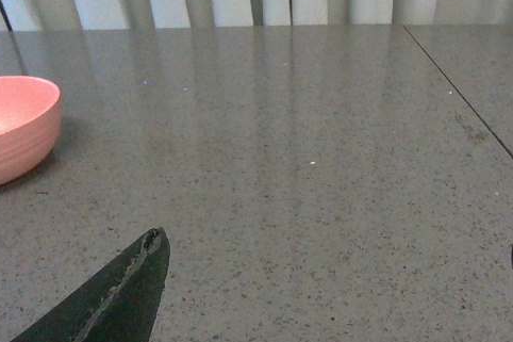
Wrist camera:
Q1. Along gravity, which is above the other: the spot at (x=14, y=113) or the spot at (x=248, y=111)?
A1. the spot at (x=14, y=113)

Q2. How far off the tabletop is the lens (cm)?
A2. about 19.6 cm

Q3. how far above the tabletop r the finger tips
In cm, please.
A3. about 12.6 cm

